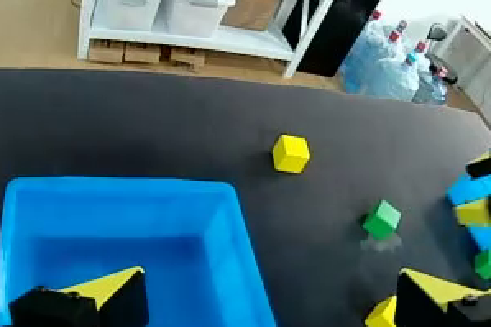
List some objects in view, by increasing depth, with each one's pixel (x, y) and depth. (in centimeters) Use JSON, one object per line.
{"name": "green cube", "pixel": [383, 221], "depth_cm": 36.8}
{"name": "yellow cube", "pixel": [291, 153], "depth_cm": 38.0}
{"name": "large plastic water bottle", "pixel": [393, 78], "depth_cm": 173.0}
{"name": "white metal shelf", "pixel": [271, 43], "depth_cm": 177.4}
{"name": "large plastic water bottle", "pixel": [352, 64], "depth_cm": 201.1}

